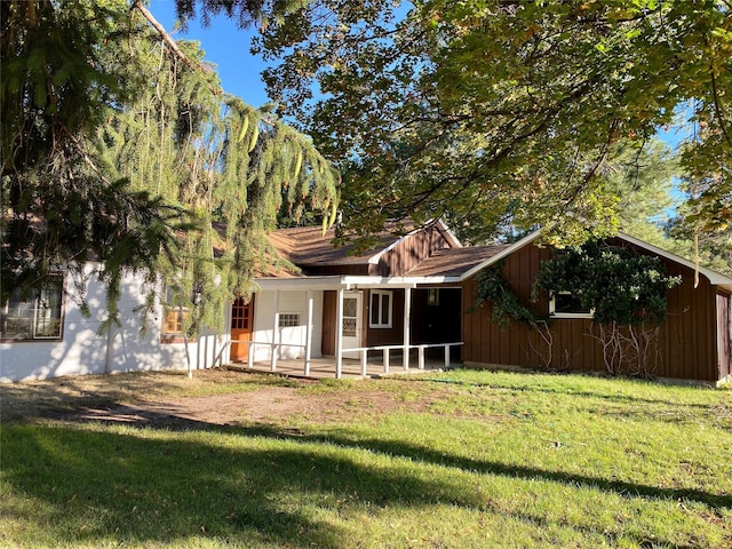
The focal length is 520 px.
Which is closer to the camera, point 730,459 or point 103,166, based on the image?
point 103,166

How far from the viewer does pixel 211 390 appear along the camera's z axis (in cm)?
1093

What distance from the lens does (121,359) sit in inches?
496

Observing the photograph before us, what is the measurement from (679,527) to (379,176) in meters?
5.24

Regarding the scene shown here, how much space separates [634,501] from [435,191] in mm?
4458

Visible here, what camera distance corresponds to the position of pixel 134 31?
17.0 ft

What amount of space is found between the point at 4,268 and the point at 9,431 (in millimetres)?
3313

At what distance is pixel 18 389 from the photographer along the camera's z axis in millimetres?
9906

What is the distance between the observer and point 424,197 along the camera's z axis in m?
7.45

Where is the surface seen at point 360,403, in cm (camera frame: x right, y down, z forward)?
(-10, 241, 981)

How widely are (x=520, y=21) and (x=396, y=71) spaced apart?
8.13 ft

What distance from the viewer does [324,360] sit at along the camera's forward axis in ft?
52.4

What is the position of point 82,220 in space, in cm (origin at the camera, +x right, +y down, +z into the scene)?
(-249, -48, 461)

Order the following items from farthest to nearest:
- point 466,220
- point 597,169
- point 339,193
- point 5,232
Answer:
point 466,220 → point 597,169 → point 339,193 → point 5,232

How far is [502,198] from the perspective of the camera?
8609mm

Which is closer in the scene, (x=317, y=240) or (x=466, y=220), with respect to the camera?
(x=317, y=240)

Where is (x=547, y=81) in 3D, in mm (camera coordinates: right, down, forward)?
(2104, -2236, 6078)

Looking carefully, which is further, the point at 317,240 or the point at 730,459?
the point at 317,240

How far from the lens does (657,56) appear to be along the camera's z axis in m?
4.11

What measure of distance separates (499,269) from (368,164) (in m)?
8.38

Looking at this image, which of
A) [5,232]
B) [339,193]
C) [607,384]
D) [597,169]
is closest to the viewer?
[5,232]

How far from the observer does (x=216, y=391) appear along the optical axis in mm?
10844

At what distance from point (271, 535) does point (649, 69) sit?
4.62 m
